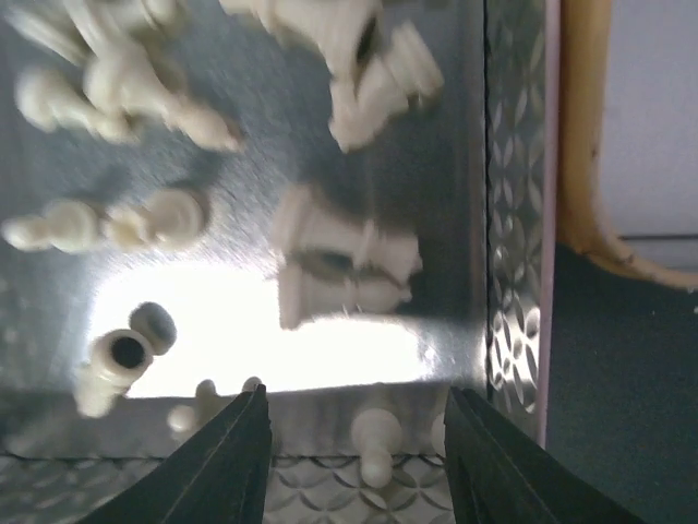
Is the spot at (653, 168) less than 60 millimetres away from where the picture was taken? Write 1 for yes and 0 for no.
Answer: 0
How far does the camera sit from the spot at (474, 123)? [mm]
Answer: ~116 millimetres
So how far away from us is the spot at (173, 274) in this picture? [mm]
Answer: ~134 millimetres
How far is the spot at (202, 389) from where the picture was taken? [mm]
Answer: ~140 millimetres
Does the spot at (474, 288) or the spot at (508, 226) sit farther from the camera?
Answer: the spot at (474, 288)
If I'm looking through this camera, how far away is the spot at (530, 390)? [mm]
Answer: ~91 millimetres
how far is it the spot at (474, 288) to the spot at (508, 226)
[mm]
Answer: ~30 millimetres
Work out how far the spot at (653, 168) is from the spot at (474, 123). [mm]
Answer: ~51 millimetres
